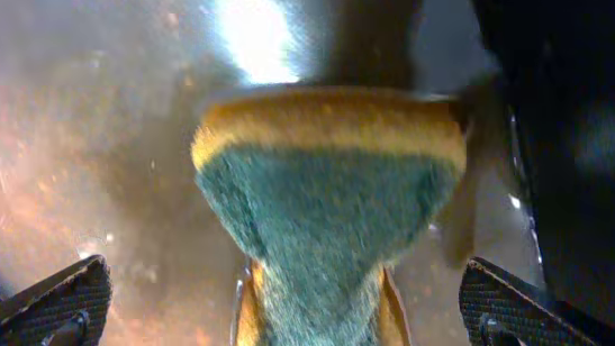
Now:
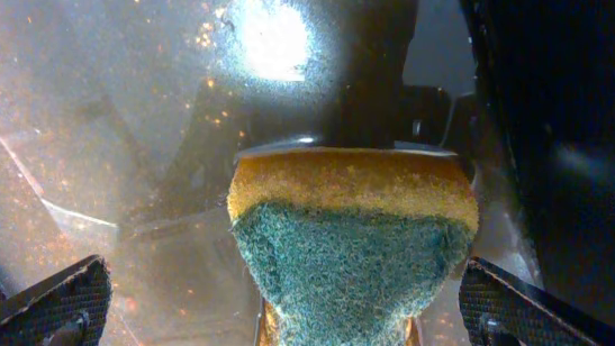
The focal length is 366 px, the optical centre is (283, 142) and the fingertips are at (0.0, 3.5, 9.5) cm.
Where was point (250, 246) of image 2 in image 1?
[218, 196]
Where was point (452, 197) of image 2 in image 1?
[438, 135]
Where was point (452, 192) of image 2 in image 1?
[438, 131]
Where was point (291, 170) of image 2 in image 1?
[261, 113]
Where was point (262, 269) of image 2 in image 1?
[236, 220]
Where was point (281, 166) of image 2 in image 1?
[251, 110]
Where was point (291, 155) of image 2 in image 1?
[263, 99]
